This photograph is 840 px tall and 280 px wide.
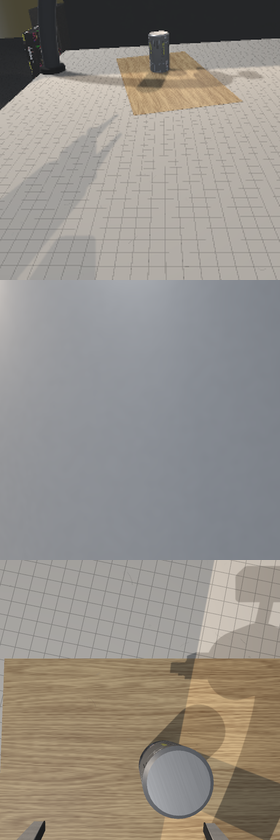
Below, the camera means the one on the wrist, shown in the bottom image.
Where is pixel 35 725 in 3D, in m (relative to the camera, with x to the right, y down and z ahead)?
(-0.139, 0.034, 0.388)

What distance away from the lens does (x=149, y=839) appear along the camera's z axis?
1.243 feet

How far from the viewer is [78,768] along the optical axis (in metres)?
0.38

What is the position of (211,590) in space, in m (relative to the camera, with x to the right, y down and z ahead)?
(0.100, -0.154, 0.414)

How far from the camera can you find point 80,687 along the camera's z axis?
39.4 cm

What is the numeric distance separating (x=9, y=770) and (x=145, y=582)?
31.5 cm

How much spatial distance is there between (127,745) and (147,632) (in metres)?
0.16

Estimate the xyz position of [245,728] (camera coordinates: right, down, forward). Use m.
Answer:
(0.142, 0.039, 0.397)

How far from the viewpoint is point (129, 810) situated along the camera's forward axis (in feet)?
1.25

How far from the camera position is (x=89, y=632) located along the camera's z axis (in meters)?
0.40

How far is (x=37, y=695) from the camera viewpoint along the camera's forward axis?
1.284 feet

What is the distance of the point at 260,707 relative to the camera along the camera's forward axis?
0.40 meters

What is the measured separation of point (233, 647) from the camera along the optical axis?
40.7 cm

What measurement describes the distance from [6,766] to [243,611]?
384 millimetres

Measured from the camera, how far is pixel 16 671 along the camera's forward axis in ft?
1.29

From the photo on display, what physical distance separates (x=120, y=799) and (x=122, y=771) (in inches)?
1.41
